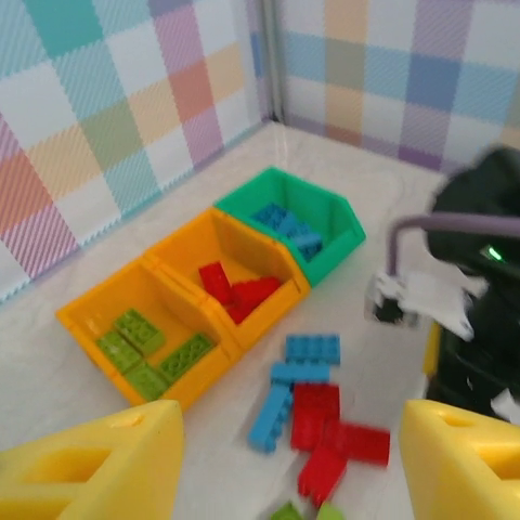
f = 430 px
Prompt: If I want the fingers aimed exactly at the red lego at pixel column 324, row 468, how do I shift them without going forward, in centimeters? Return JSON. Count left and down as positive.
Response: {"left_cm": -3.3, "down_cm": 26.8}

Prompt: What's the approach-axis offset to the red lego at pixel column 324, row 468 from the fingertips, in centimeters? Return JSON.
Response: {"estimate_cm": 19.7}

